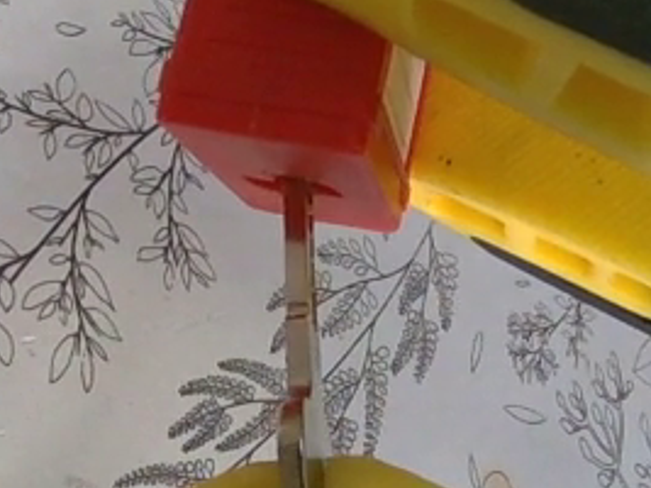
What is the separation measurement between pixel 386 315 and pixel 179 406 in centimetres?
5.5

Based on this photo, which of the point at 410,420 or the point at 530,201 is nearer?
the point at 530,201

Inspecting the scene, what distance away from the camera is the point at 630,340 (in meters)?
0.256

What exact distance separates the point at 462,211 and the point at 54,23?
8.1 cm

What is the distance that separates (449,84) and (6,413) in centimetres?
7.6

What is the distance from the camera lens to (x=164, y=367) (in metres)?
0.155

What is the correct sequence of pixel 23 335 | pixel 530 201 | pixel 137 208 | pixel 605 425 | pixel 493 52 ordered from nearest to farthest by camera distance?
pixel 493 52 < pixel 530 201 < pixel 23 335 < pixel 137 208 < pixel 605 425

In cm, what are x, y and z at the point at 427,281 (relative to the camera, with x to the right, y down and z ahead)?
(2.2, 0.8, 20.7)

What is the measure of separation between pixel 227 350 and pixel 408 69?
8.3 centimetres

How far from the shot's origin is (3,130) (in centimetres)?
14.8

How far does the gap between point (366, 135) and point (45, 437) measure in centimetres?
7.9

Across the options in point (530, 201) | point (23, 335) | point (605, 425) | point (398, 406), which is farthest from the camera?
point (605, 425)

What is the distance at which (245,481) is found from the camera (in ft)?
0.284

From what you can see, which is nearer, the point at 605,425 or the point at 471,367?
the point at 471,367

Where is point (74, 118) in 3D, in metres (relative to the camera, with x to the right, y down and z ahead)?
(-0.042, -0.021, 0.158)

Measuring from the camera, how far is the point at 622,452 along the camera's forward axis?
235 mm

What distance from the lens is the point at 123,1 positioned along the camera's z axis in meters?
0.173

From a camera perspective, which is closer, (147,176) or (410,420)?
(147,176)

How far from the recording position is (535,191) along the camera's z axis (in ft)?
0.370

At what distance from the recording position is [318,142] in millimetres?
83

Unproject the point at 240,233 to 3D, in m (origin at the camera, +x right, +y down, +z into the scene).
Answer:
(-0.016, -0.002, 0.175)

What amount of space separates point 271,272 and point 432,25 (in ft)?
0.350

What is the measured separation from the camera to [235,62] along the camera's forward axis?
0.084 metres
